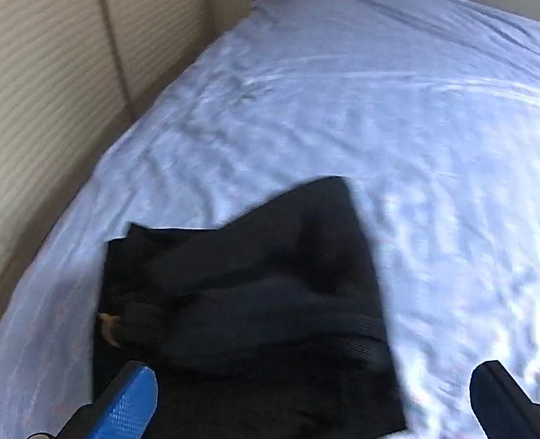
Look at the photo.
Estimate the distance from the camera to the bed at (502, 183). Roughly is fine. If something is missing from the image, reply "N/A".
The bed at (502, 183) sits about 59 centimeters away.
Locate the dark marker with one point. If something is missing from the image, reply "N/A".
N/A
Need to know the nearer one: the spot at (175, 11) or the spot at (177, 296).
The spot at (177, 296) is in front.
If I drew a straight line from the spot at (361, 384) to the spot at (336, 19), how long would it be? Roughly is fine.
It comes to 120 centimeters.
